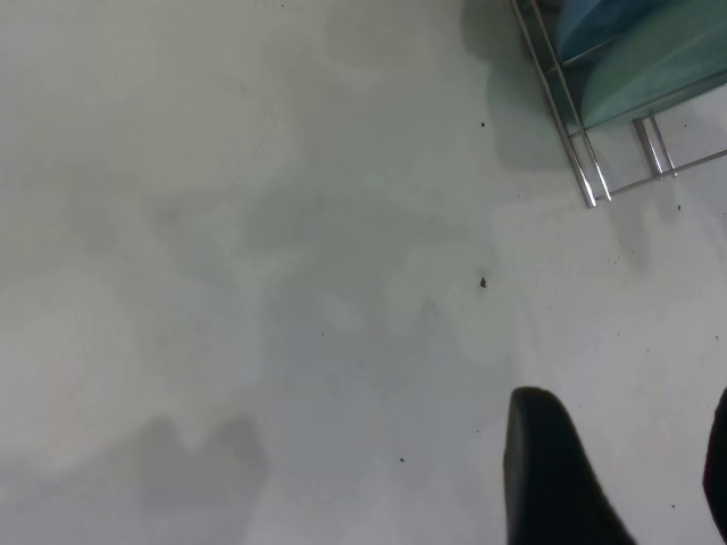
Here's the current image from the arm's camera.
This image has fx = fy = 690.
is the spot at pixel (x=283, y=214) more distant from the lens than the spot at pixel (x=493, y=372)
no

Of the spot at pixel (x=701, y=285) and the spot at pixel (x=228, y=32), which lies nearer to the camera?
Comparing the spot at pixel (x=701, y=285) with the spot at pixel (x=228, y=32), the nearer to the camera is the spot at pixel (x=228, y=32).

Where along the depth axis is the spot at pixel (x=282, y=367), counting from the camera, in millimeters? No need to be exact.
The distance between the camera and the spot at pixel (x=282, y=367) comes out to 228 mm.

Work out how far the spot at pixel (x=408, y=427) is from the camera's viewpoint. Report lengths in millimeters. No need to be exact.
In this image, the depth of the spot at pixel (x=408, y=427) is roughly 256 mm.

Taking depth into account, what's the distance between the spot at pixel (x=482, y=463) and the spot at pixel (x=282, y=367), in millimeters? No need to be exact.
The distance separating the spot at pixel (x=482, y=463) and the spot at pixel (x=282, y=367) is roughly 98 mm.

